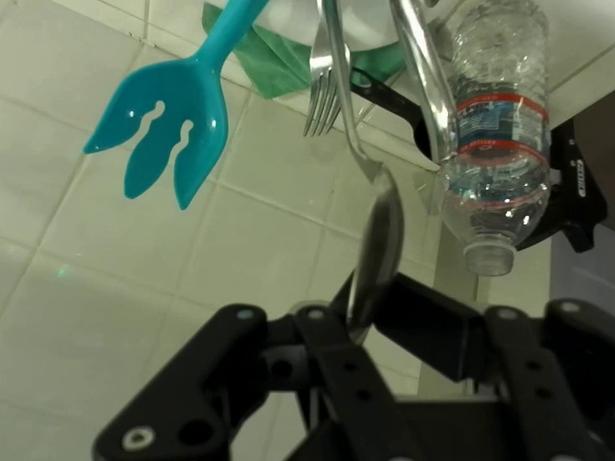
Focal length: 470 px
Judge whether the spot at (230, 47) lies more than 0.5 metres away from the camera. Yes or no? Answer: no
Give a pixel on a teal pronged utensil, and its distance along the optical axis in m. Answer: (179, 109), 0.260 metres
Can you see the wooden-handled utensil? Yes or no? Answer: no
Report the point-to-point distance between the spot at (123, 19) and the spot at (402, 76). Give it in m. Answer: Estimated: 0.263 metres.
